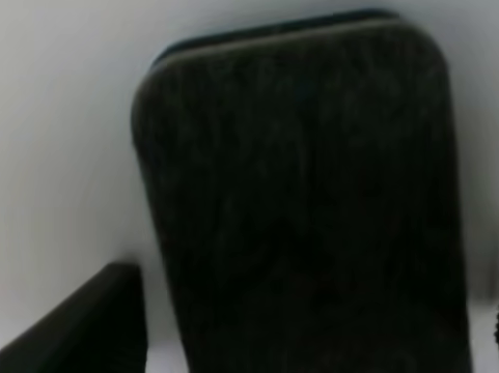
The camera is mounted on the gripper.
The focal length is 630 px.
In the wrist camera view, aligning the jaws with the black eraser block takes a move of 0 centimeters left and 2 centimeters up.
